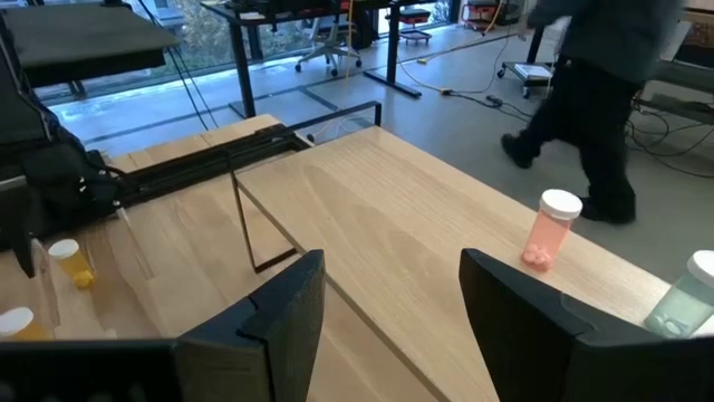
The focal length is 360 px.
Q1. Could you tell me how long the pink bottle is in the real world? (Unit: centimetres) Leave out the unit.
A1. 6.6

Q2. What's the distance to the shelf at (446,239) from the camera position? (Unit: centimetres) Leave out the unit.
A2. 30.7

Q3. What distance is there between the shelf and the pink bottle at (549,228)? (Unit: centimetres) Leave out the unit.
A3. 8.0

